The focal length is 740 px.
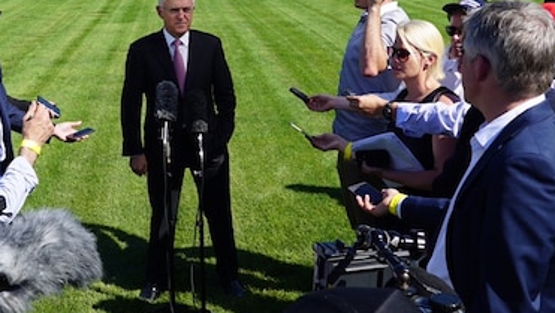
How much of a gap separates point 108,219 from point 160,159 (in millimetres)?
2245

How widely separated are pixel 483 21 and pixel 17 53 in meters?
15.5

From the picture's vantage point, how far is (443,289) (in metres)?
2.18

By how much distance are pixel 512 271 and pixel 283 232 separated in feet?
16.1

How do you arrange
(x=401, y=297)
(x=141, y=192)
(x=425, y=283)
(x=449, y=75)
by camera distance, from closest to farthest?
1. (x=401, y=297)
2. (x=425, y=283)
3. (x=449, y=75)
4. (x=141, y=192)

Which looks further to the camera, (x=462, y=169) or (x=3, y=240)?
(x=462, y=169)

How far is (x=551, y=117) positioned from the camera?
2692mm

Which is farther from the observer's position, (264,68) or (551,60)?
(264,68)

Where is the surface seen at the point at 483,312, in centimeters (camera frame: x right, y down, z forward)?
(69, 53, 262)

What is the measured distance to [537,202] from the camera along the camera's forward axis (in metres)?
2.54

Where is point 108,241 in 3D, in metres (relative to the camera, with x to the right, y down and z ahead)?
(-1.66, 0.84, 7.13)

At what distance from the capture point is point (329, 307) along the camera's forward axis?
1345 mm

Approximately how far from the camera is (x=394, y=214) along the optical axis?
3.70 m

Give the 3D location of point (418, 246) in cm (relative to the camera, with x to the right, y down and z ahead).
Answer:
(50, 32, 276)

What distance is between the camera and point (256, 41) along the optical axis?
1821 cm

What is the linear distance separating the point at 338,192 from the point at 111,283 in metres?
3.28

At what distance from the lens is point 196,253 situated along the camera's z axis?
688 centimetres

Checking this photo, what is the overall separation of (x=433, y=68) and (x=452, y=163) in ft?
3.70

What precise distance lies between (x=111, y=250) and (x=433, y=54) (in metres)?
3.62

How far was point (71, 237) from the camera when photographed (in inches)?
113

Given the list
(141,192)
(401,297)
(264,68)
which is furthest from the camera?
(264,68)

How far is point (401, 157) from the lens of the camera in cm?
478

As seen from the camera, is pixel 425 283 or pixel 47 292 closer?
pixel 425 283
